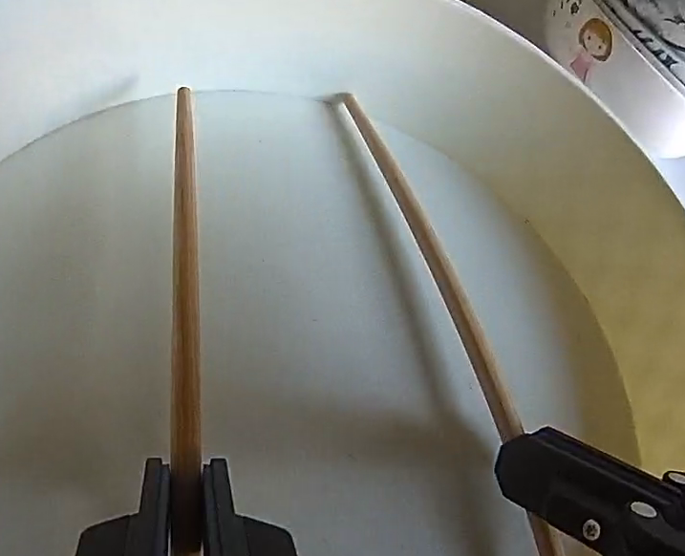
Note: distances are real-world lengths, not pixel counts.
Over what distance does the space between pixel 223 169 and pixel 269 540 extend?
12.3 centimetres

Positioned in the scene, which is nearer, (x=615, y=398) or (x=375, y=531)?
(x=375, y=531)

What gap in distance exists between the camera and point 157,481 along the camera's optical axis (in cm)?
10.5

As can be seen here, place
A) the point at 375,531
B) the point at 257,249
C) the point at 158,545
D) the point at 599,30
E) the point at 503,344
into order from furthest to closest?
the point at 599,30 → the point at 503,344 → the point at 257,249 → the point at 375,531 → the point at 158,545

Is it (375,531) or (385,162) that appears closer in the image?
(375,531)

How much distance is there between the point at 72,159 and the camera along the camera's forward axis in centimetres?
16.2

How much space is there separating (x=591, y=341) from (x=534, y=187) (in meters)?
0.063

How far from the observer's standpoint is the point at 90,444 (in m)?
0.127

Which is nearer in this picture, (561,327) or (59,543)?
(59,543)

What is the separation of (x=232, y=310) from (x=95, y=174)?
0.195 feet

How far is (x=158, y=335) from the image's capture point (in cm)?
14.7

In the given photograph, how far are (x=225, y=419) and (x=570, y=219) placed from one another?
0.154 m

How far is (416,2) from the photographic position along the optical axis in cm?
18.3

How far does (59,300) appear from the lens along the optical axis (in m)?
0.141

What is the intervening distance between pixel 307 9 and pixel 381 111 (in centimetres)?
5.1

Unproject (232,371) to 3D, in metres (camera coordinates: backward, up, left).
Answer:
(-0.152, -0.025, 0.029)

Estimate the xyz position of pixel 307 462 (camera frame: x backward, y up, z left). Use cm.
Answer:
(-14.8, -4.8, 0.8)

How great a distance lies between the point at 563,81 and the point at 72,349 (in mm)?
183

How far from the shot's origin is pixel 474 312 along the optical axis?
7.73 inches

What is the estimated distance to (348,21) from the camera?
18.7 cm

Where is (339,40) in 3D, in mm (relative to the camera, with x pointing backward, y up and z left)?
(-192, 82, -3)

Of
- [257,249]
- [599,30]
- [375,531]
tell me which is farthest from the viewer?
[599,30]

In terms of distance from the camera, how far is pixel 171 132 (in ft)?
0.590
